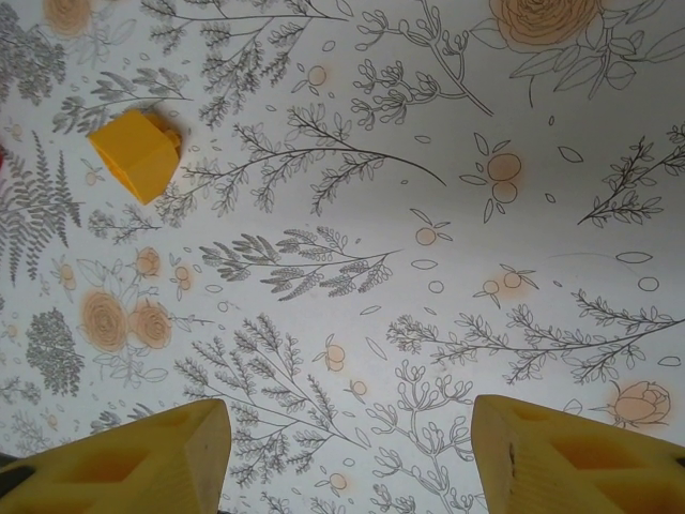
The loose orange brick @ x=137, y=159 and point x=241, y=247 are 6.7 cm apart.
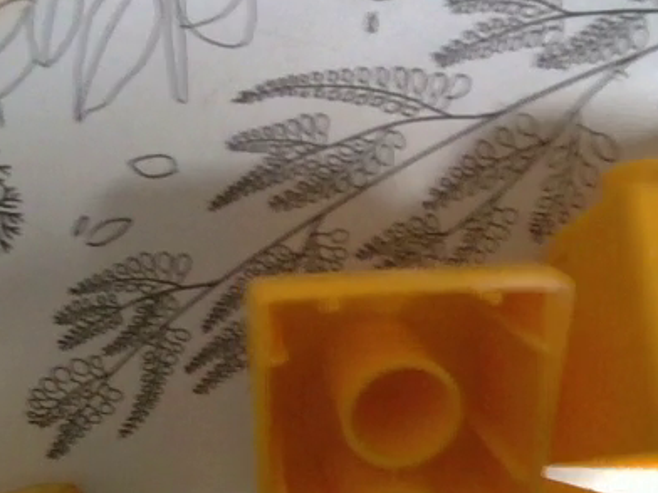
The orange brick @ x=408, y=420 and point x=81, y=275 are 4.5 cm apart.
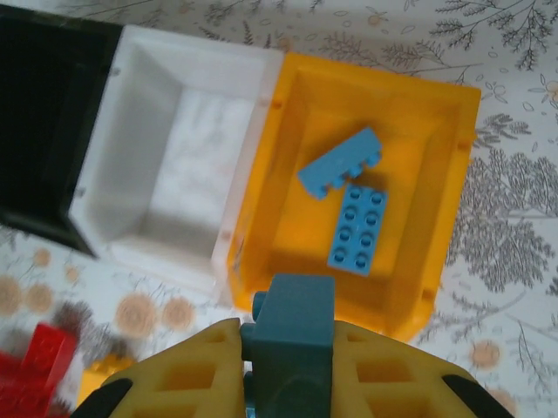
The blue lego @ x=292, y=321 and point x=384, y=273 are 20.3 cm apart.
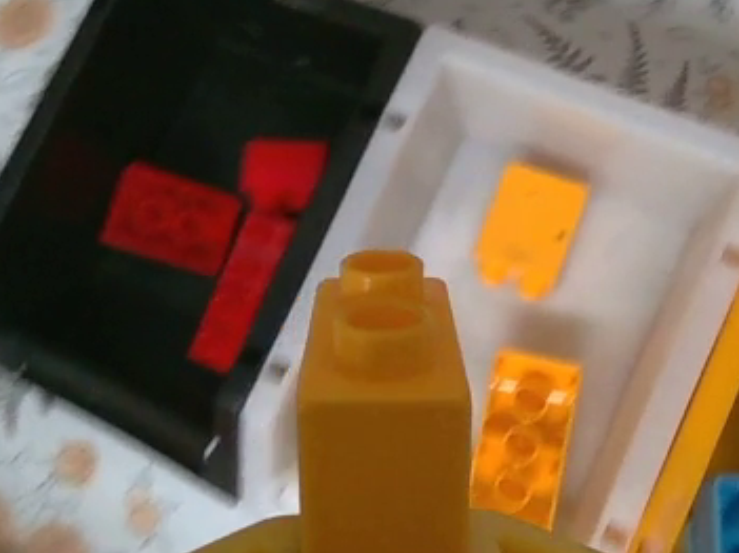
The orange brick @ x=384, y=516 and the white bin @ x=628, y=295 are 26.2 cm apart.
